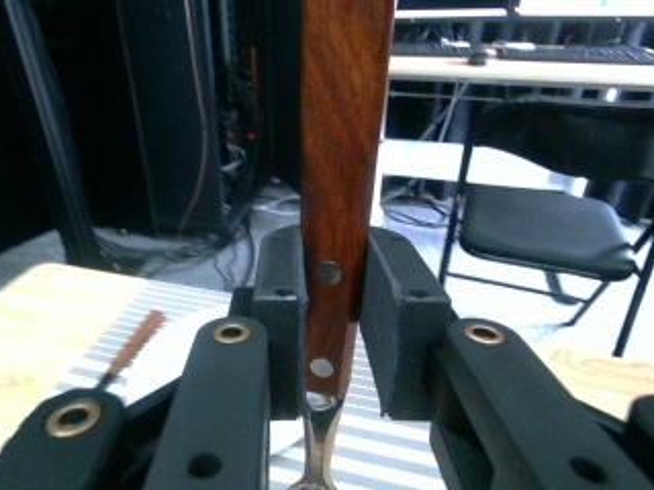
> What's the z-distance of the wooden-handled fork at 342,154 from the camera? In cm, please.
8.3
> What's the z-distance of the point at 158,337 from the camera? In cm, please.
47.7
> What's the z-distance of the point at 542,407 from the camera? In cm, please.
5.8
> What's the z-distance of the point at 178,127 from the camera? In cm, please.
147.1
